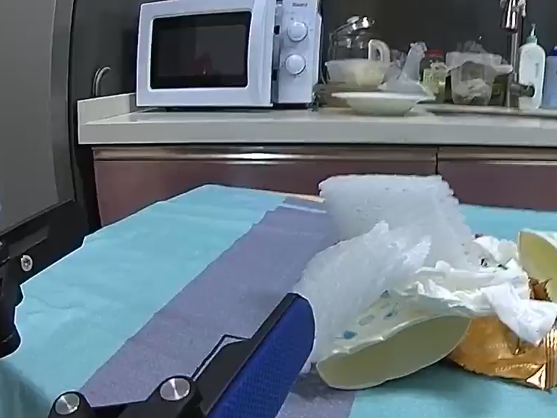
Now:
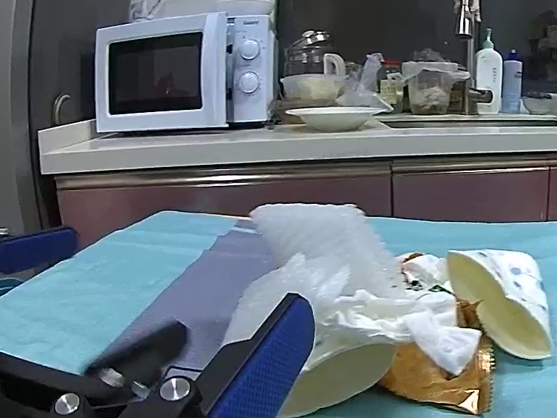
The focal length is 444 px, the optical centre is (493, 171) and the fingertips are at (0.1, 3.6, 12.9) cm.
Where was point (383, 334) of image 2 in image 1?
[462, 305]
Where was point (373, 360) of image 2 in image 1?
[445, 333]
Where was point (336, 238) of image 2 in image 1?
[420, 209]
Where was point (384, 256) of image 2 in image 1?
[464, 230]
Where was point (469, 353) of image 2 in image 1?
[548, 325]
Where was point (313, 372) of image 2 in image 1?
[384, 343]
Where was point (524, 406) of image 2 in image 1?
out of view
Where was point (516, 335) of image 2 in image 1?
out of view
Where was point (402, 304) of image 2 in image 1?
[480, 277]
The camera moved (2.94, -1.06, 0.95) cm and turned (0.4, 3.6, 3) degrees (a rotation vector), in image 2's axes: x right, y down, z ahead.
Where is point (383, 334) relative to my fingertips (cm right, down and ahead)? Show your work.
Match in image 1: (462, 305)
Lens distortion: too large to triangulate
Estimated depth: about 21.5 cm
Right of the camera: about -5.7 cm
Down from the camera: about 8.4 cm
From the fingertips = (right, down, depth) - fingertips = (-5.7, 8.4, 21.5) - (0.1, 3.6, 12.9) = (-5.8, 4.8, 8.6) cm
Between the fingers? no
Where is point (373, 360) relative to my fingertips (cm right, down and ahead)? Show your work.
Match in image 1: (445, 333)
Lens distortion: too large to triangulate
Estimated depth: about 22.0 cm
Right of the camera: about -6.5 cm
Down from the camera: about 10.2 cm
From the fingertips = (right, down, depth) - fingertips = (-6.5, 10.2, 22.0) - (0.1, 3.6, 12.9) = (-6.6, 6.6, 9.1) cm
Between the fingers? no
